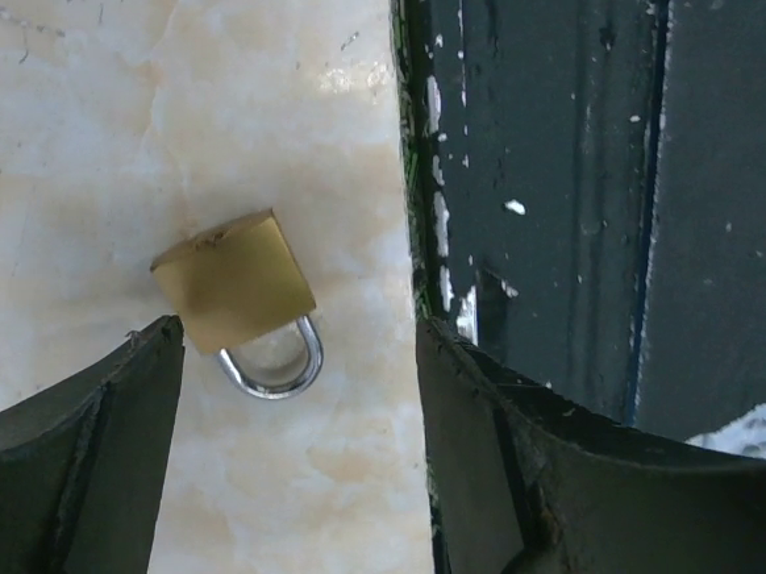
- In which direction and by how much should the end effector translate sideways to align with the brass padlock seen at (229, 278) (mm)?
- Left: 19 millimetres
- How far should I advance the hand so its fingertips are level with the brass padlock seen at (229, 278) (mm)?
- ~13 millimetres
